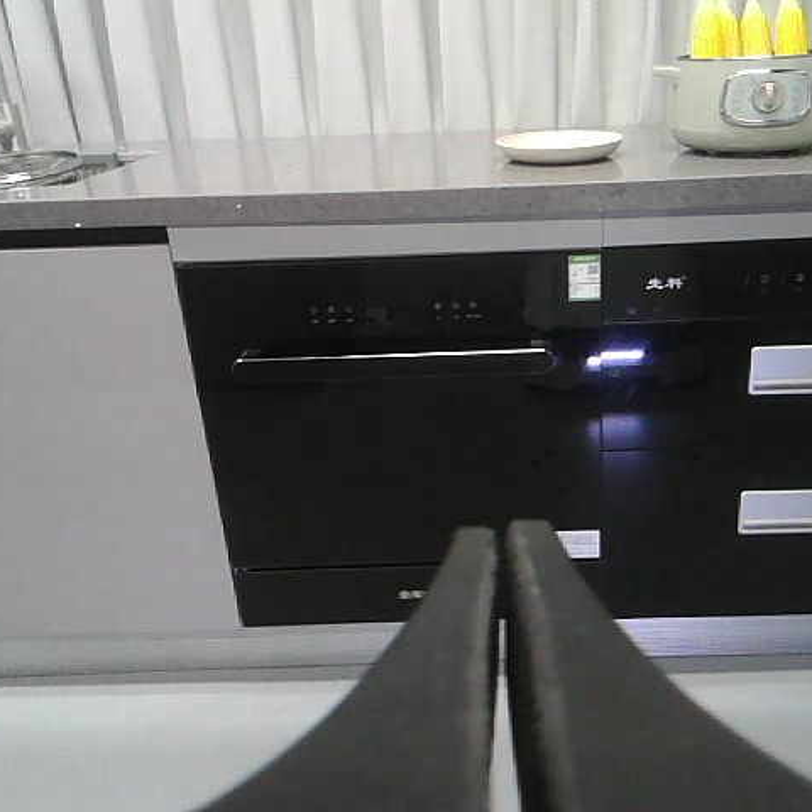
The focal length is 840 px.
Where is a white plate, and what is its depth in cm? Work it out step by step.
Location: (557, 151)
Edge pixels: (498, 147), (618, 147)
Apparent size = 618 − 498 = 120 px
Actual size ≈ 17.5 cm
Depth = focal length × actual size / apparent size = 840 × 17.5 / 120 = 122.5 cm
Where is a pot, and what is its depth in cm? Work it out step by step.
Location: (748, 102)
Edge pixels: (759, 57), (763, 150)
Apparent size = √((763 − 759)² + (150 − 57)²) = 93 px
Actual size ≈ 12.2 cm
Depth = focal length × actual size / apparent size = 840 × 12.2 / 93 = 110.2 cm
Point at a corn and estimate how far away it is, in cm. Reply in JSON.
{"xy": [790, 34], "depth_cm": 125.1}
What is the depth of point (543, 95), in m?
1.648
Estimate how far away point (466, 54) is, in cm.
161.8
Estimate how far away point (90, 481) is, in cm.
125.3
